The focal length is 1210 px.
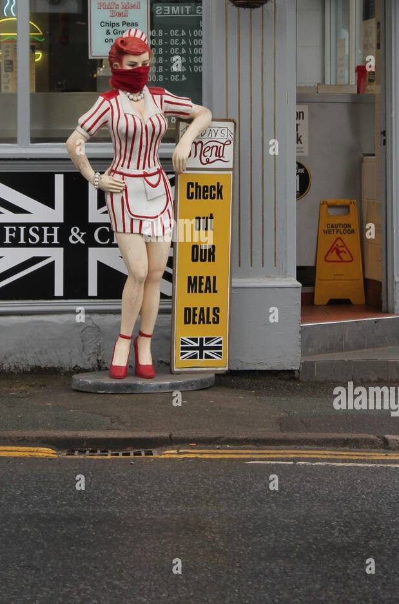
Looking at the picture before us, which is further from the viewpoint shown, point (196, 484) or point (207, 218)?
point (207, 218)

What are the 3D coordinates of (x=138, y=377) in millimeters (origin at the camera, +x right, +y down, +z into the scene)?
(-457, 562, 9033)

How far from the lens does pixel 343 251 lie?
1132 cm

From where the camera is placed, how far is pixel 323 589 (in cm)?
502

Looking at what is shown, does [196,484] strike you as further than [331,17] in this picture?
No

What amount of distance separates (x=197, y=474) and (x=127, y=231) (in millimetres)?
2364

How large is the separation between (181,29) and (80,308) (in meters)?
2.37

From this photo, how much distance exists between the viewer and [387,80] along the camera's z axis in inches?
409

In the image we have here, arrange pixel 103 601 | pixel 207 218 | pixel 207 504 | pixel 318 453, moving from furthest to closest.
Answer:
pixel 207 218 → pixel 318 453 → pixel 207 504 → pixel 103 601

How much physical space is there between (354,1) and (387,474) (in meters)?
6.70

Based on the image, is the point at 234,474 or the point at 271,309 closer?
the point at 234,474

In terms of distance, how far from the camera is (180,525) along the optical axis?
5.85 metres

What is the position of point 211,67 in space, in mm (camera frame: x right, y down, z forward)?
(97, -1850, 9486)

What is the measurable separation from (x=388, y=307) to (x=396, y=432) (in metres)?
2.82

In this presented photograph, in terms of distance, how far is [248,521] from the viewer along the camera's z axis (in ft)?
19.4

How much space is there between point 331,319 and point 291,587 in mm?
5241

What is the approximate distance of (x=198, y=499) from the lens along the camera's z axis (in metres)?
6.29

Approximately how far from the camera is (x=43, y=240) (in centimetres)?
957

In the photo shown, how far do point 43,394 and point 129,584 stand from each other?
393 cm

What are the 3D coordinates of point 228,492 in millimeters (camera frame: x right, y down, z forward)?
(152, 1001, 6412)

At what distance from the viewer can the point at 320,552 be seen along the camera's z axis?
5492 mm

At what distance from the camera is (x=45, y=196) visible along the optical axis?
9543mm

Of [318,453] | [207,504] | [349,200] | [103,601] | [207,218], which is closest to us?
[103,601]
